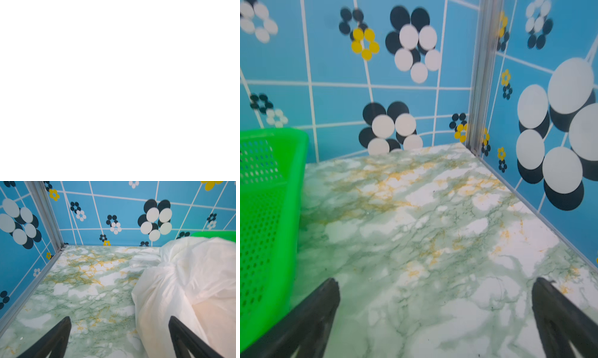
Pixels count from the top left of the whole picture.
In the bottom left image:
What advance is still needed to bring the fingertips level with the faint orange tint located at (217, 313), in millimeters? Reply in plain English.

Counting only the direction the gripper points, the faint orange tint located at (217, 313) is ahead of the jaw tips by 28 millimetres.

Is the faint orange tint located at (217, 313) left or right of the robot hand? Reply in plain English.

Relative to the end effector, the faint orange tint located at (217, 313) falls on the right.

